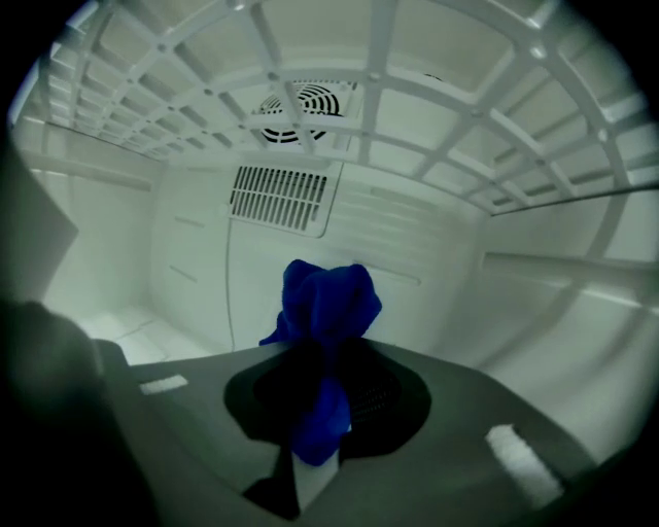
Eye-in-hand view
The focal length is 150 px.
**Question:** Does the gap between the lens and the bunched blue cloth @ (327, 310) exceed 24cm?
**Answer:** nope

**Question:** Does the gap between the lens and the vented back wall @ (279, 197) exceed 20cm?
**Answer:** nope

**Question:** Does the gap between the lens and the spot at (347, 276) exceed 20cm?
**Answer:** nope

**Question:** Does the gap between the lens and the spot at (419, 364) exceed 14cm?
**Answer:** nope

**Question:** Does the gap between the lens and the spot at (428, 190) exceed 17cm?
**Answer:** nope

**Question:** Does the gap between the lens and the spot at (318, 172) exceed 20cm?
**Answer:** nope

